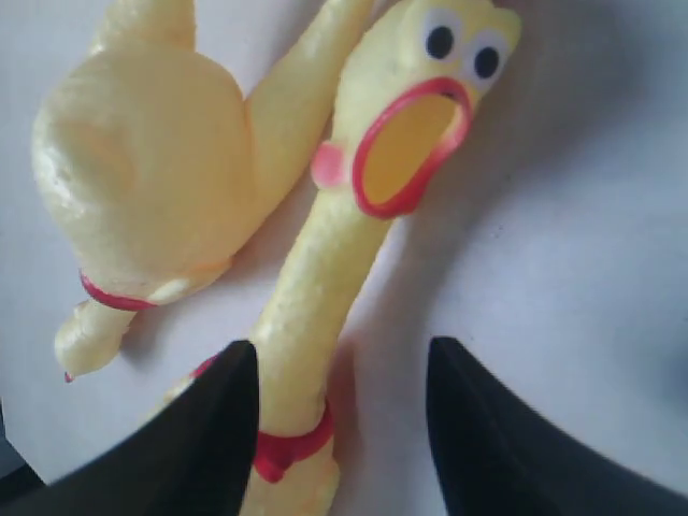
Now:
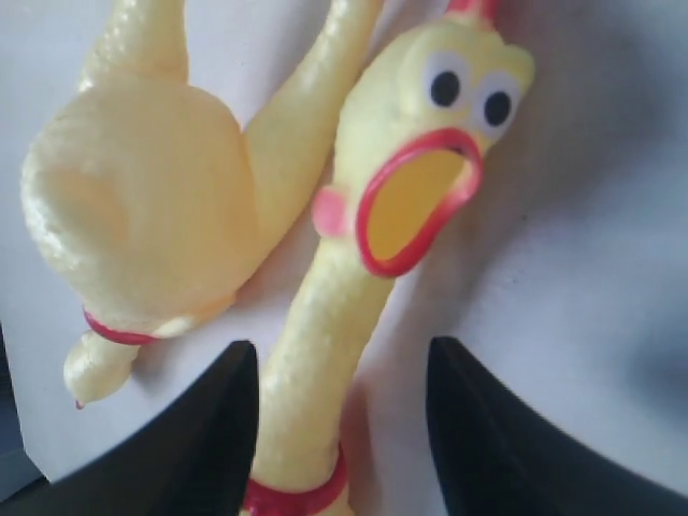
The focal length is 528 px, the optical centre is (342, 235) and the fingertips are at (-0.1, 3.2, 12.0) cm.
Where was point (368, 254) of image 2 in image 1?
[363, 197]
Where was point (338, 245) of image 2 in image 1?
[334, 194]
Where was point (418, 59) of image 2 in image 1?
[417, 14]
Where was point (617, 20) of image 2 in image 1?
out of view
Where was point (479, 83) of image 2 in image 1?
[471, 38]
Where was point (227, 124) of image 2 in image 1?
[231, 90]
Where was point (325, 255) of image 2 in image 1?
[321, 205]
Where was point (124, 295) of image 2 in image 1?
[125, 250]
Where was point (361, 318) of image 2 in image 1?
[353, 267]
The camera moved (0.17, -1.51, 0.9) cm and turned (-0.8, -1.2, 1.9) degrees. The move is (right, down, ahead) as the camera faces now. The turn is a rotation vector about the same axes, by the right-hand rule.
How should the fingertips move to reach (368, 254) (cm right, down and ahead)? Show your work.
Match in image 1: (363, 197)
Lens distortion: small
Without the rotation = (363, 197) rotated by (0.8, 1.2, -1.9) degrees = (373, 189)
Shift in y = 189 − 254 = -65 px
Pixels from centre = 189 − 235 = -46 px
Depth = (focal length × move down − pixels from centre × move ahead) ÷ shift = (528 × (-1.51) − (-46) × 0.9) ÷ (-65) = (-797.28 − (-41.4)) ÷ (-65) = -755.88 ÷ (-65) = 11.6 cm
Right of the camera = (x − centre x) × depth ÷ focal length = (368 − 342) × 11.6 ÷ 528 = 0.6 cm
Down from the camera = (y − centre y) × depth ÷ focal length = (254 − 235) × 11.6 ÷ 528 = 0.4 cm
From the fingertips = (right, down, depth) − fingertips = (0.6, 0.4, 11.6) − (-0.1, 3.2, 12.0) = (0.7, -2.8, -0.4) cm
Between the fingers? no
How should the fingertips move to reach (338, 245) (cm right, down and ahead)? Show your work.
Match in image 1: (334, 194)
Lens distortion: small
Without the rotation = (334, 194) rotated by (0.8, 1.2, -1.9) degrees = (344, 187)
Shift in y = 187 − 245 = -58 px
Pixels from centre = 187 − 235 = -48 px
Depth = (focal length × move down − pixels from centre × move ahead) ÷ shift = (528 × (-1.51) − (-48) × 0.9) ÷ (-58) = (-797.28 − (-43.2)) ÷ (-58) = -754.08 ÷ (-58) = 13.0 cm
Right of the camera = (x − centre x) × depth ÷ focal length = (338 − 342) × 13.0 ÷ 528 = -0.1 cm
Down from the camera = (y − centre y) × depth ÷ focal length = (245 − 235) × 13.0 ÷ 528 = 0.2 cm
From the fingertips = (right, down, depth) − fingertips = (-0.1, 0.2, 13.0) − (-0.1, 3.2, 12.0) = (0.0, -3.0, 1.0) cm
Between the fingers? no
